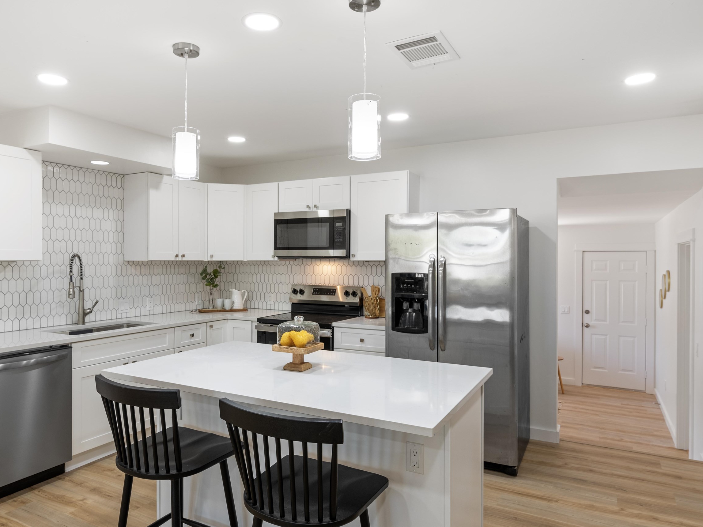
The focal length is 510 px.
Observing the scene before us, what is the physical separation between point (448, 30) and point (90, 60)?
71.4 inches

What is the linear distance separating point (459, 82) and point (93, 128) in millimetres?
2569

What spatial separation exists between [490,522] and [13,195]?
3.62 metres

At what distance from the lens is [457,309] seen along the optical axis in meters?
3.69

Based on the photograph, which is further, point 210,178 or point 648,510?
point 210,178

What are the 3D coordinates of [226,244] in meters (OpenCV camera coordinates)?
(-1.27, -0.19, 5.12)

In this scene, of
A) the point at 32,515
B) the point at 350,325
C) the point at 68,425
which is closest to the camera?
the point at 32,515

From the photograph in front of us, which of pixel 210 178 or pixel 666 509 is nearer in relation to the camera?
pixel 666 509

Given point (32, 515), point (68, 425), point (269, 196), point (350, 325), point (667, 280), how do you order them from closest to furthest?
point (32, 515) → point (68, 425) → point (350, 325) → point (269, 196) → point (667, 280)

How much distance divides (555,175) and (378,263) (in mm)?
1677

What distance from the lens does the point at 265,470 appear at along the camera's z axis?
6.12 ft

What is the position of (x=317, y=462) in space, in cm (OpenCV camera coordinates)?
(-12, 66, 171)

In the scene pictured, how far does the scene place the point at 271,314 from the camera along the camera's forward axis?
512 centimetres

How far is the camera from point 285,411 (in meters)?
1.93

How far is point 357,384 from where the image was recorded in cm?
221

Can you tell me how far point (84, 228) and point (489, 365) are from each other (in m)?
3.37

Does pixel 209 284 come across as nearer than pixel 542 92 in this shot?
No

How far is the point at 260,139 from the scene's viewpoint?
4.41 m

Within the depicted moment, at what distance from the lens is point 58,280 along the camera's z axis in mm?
3930

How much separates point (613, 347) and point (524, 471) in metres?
5.03

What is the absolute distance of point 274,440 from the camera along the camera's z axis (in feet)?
7.65

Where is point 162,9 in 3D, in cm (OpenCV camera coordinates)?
(-79, -106, 209)

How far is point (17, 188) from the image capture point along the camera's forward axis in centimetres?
334
